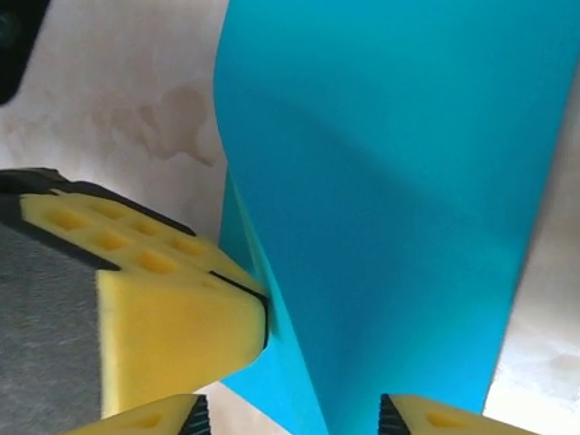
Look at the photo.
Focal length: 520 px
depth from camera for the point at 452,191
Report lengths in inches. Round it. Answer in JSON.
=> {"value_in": 5}
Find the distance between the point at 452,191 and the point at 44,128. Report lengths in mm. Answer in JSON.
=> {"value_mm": 214}
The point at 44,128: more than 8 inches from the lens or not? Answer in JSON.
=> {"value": true}
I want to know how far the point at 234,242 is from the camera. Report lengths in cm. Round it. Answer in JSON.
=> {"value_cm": 18}
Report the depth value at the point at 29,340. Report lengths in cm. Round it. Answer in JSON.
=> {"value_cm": 11}
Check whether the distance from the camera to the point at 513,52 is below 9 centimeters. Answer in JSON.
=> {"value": false}
